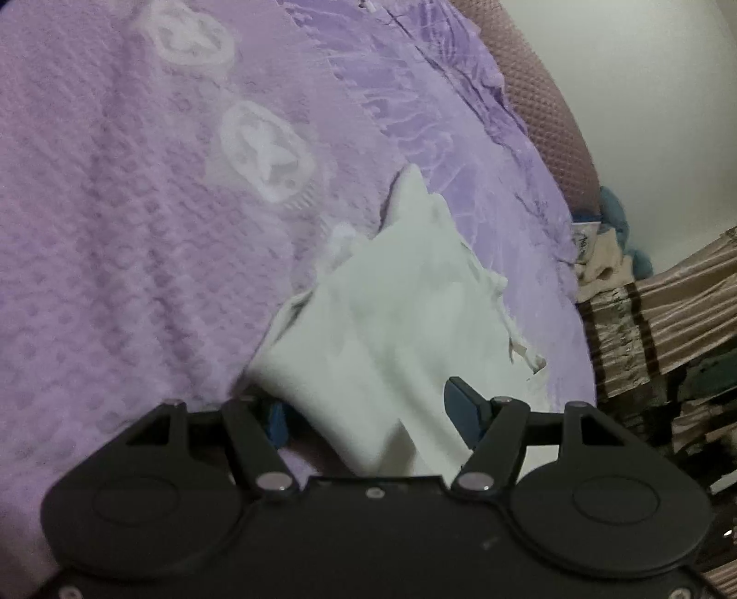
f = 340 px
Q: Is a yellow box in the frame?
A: no
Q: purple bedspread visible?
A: yes
